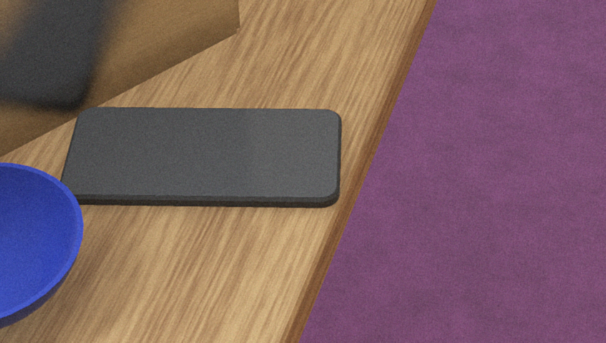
depth of the phone at x=205, y=157
(Unit: centimeters)
Answer: Maybe 67 centimetres.
How far off is the point at x=507, y=214 from whoever took this picture (centimeters)?
Answer: Roughly 170 centimetres from the viewpoint.
How far do you reckon the phone at x=205, y=157 is from the point at x=311, y=195 (centimeters)?
Answer: About 7 centimetres.
